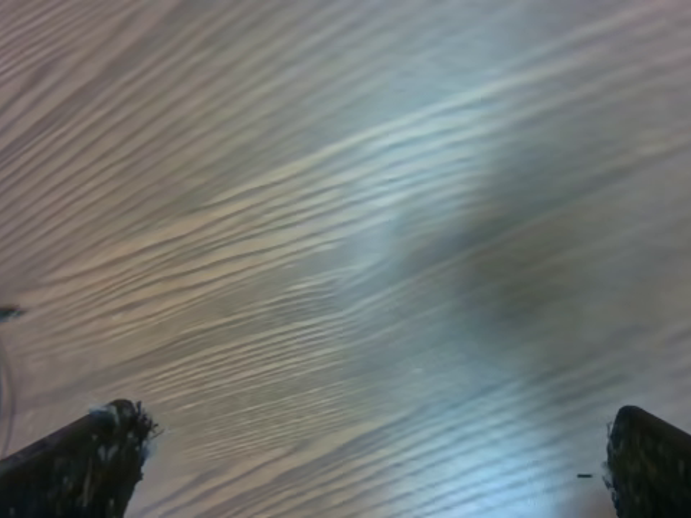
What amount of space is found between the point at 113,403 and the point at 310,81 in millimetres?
255

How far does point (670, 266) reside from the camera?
0.758 ft

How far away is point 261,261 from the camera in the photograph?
0.953ft

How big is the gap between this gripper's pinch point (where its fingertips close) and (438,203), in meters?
0.181

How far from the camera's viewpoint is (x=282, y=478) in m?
0.313

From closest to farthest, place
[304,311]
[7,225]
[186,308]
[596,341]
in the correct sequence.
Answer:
[596,341], [304,311], [186,308], [7,225]

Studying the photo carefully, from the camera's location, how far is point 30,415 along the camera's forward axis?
35.8 centimetres

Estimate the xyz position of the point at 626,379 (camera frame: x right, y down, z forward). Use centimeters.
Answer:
(15.6, 6.7, 24.6)

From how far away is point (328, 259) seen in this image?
27.9cm

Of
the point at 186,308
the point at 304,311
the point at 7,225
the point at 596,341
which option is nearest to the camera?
the point at 596,341

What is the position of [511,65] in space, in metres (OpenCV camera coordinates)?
(0.087, -0.101, 0.236)

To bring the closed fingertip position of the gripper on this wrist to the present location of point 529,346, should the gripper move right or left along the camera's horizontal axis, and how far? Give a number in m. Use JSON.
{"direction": "right", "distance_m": 0.096}

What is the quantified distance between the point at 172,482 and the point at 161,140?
233 mm

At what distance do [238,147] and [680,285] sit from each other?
25.7cm

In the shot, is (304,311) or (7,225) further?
(7,225)

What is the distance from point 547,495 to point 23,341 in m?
0.365

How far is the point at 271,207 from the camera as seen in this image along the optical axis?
28.3 cm

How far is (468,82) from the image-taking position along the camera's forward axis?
0.242m

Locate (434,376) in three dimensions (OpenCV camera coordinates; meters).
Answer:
(0.053, 0.070, 0.274)

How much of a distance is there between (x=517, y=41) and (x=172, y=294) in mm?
253

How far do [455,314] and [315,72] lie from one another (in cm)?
15.8

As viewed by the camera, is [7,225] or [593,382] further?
[7,225]

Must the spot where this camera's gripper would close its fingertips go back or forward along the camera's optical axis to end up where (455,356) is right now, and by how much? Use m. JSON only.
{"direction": "forward", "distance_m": 0.174}

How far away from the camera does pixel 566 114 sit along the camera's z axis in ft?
0.762

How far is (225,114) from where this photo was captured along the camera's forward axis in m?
0.281

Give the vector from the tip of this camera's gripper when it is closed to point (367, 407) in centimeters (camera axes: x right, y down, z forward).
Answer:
(0.6, 5.8, 19.4)

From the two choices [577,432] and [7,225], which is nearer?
[577,432]
